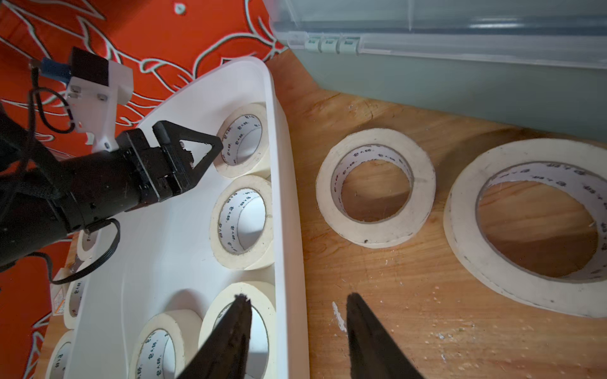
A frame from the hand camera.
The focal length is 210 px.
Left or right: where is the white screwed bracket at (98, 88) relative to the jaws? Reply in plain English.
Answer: Left!
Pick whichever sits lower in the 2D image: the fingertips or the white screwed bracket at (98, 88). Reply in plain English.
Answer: In the 2D image, the fingertips appear lower than the white screwed bracket at (98, 88).
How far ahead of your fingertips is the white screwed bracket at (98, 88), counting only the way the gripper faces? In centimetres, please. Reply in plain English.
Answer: Estimated 18.0 centimetres.
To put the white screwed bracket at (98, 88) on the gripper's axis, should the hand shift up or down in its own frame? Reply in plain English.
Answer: Shift up.
